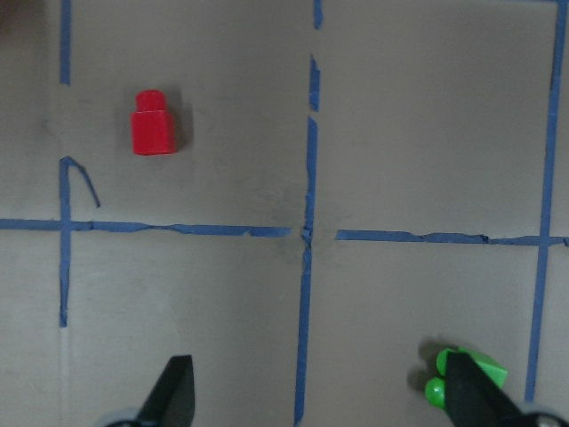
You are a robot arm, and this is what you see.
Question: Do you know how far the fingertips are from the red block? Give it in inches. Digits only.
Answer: 11.1

